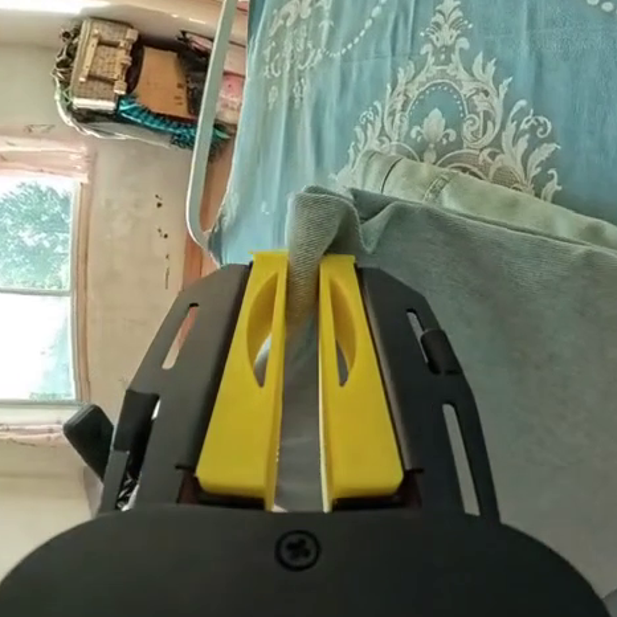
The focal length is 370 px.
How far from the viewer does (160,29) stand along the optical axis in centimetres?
160.9

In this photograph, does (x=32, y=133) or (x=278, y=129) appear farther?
(x=32, y=133)

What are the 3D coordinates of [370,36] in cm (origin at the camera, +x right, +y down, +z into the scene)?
(8.8, -37.0, 42.1)

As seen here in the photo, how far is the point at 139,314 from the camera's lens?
310.6cm

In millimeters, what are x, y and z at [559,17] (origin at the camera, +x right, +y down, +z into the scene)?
(220, -239, 211)

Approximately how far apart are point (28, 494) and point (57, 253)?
256.7 centimetres

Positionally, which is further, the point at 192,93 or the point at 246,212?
the point at 192,93

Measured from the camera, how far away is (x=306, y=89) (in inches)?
22.30

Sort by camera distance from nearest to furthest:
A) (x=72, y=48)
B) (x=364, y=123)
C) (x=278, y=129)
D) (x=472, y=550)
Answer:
(x=472, y=550)
(x=364, y=123)
(x=278, y=129)
(x=72, y=48)

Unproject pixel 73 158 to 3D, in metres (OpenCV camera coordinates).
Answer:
(-1.756, -1.075, 2.284)

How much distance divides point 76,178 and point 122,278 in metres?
0.919

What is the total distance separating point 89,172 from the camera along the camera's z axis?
2391 millimetres

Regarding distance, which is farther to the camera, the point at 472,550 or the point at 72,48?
the point at 72,48

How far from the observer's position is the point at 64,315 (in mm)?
2962

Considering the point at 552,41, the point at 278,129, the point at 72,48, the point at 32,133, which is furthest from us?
the point at 32,133

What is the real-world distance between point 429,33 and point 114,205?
286.9 cm

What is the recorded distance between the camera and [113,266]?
111.16 inches

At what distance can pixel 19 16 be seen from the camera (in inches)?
51.46

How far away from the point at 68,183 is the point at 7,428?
245.4 cm

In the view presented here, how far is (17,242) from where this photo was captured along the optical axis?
2.501 m

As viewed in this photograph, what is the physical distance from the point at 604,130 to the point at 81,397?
12.727 ft

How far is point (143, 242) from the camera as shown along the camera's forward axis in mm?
2857

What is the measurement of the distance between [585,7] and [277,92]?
58.0 centimetres
